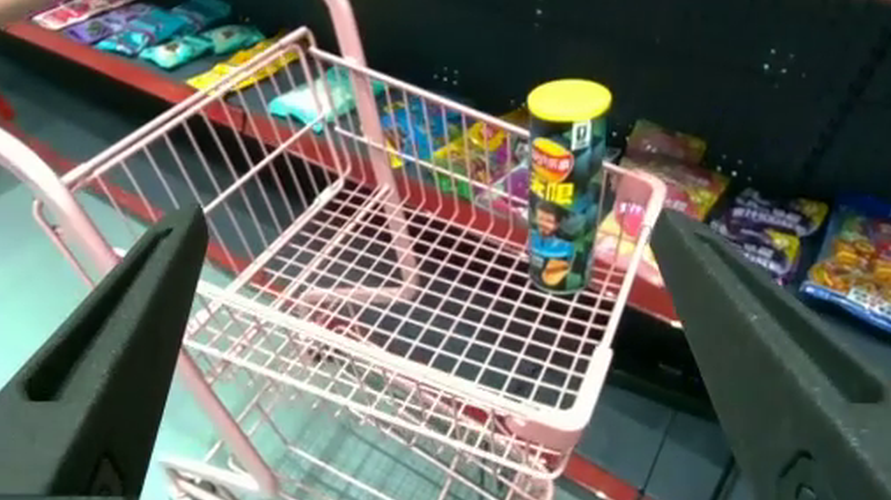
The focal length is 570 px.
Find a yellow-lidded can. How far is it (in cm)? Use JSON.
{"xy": [567, 187], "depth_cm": 52.2}
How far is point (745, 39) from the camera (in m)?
0.768
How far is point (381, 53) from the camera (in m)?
1.148
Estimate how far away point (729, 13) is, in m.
0.758
